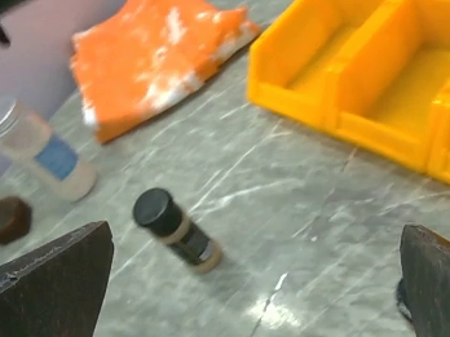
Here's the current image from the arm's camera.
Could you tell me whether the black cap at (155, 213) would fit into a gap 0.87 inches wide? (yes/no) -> no
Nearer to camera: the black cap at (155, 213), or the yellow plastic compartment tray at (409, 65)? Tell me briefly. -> the black cap
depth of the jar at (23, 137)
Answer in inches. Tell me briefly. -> 22.8 inches from the camera.
